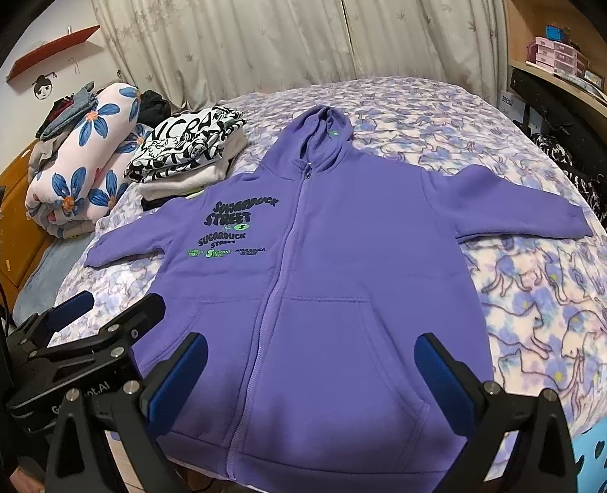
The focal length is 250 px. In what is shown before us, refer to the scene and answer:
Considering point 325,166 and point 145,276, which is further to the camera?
point 325,166

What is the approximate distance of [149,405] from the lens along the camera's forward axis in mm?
55

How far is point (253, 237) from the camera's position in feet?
1.32

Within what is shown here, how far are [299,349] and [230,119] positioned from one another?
0.60 meters

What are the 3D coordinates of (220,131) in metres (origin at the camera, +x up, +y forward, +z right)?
(0.302, 0.566, -0.215)

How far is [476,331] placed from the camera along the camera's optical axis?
20.3 centimetres

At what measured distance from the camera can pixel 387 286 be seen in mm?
281

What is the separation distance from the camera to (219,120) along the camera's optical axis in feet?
1.97

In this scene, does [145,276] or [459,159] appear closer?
[145,276]

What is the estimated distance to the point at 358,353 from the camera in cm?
22.5

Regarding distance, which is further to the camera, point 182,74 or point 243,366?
point 182,74

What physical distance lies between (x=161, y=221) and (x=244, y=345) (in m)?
0.41

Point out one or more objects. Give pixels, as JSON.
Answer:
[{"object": "purple cat-print cover", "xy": [531, 288]}]

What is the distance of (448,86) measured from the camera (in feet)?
2.80

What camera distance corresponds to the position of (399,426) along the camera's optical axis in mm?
160

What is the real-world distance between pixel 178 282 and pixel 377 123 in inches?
25.68

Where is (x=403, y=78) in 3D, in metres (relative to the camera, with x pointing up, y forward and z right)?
(0.854, 0.951, 0.486)

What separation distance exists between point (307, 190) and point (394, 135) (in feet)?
1.04
